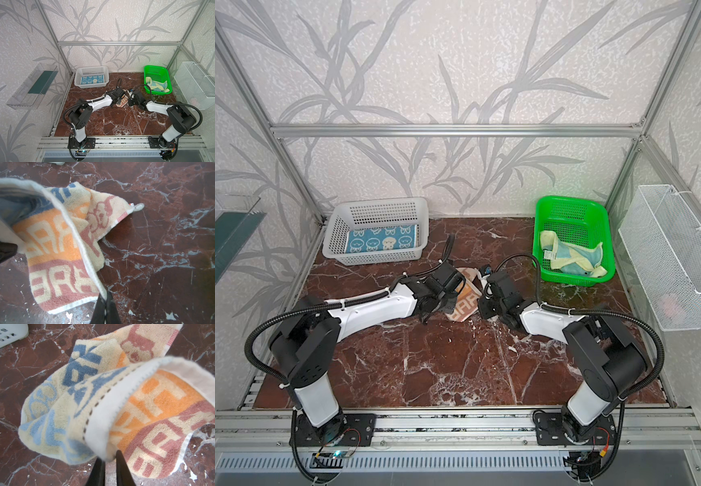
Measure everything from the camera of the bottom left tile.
- the striped towel @ <147, 405> approach-axis distance ahead of gripper: 25mm
- in-hand camera vertical offset from the tool axis to the striped towel @ <147, 405>: 37mm up
- required lateral move for the striped towel @ <147, 405>: right
